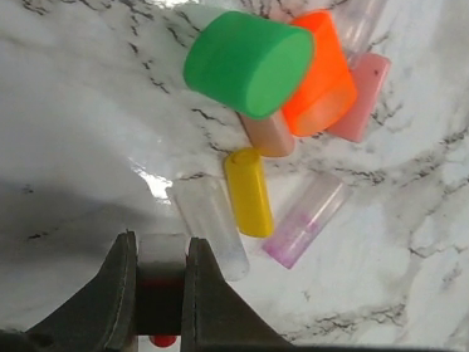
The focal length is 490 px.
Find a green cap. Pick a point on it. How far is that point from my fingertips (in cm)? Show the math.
Where the fingertips would meet: pixel (168, 250), depth: about 14.9 cm
Green cap: pixel (249, 62), depth: about 12.0 cm
Ahead = object depth - fingertip depth = 12.0 - 14.9 = -2.9 cm
Right of the fingertips: about 2.1 cm
Down from the fingertips: about -4.9 cm
Total distance = sqrt(ahead^2 + right^2 + down^2) = sqrt((-2.9)^2 + 2.1^2 + (-4.9)^2) = 6.1 cm
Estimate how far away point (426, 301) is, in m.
0.273
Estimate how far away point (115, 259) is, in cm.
12.2
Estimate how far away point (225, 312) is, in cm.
9.0
